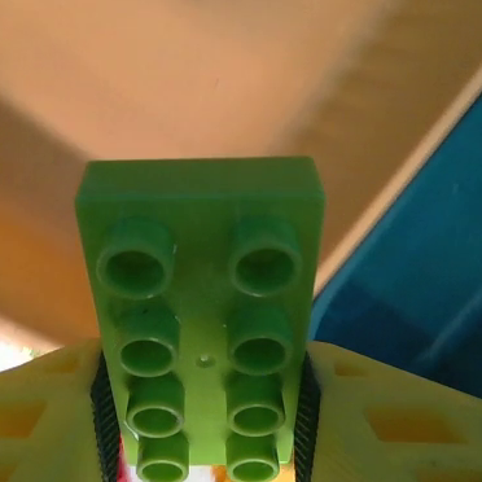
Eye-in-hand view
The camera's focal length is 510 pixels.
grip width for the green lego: 3 cm
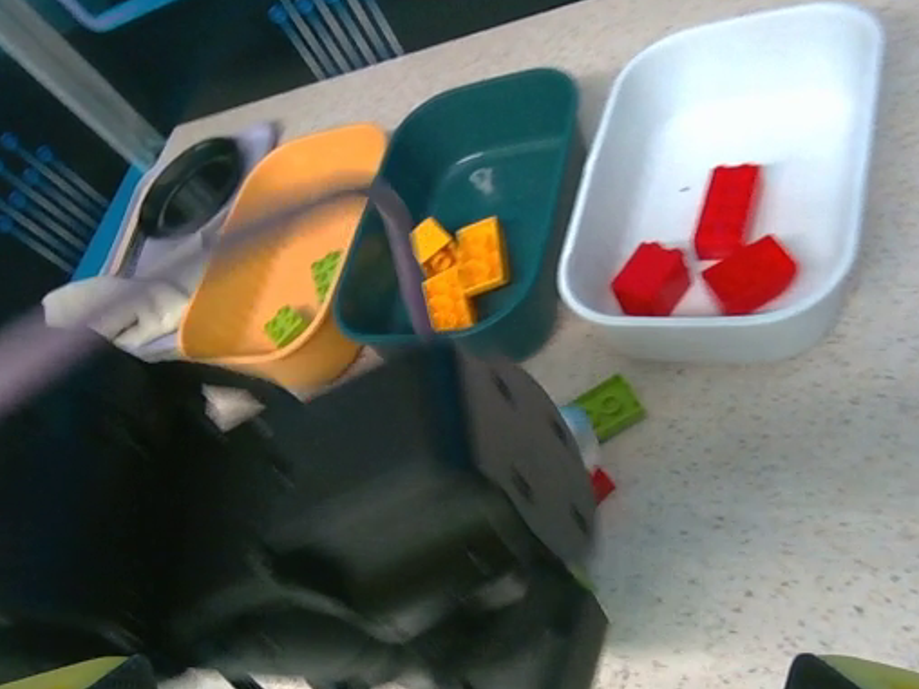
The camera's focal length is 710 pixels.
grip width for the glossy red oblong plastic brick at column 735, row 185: 3 cm
